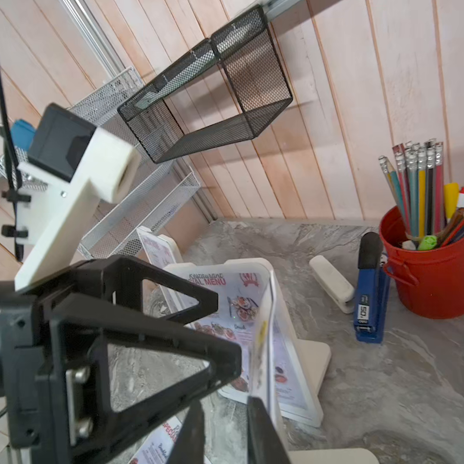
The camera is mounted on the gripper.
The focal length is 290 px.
For horizontal centring in the image, the red pencil cup at (436, 275) has to move to the left.
To bring the blue stapler at (372, 279) to the horizontal middle of the image, push it to the left.
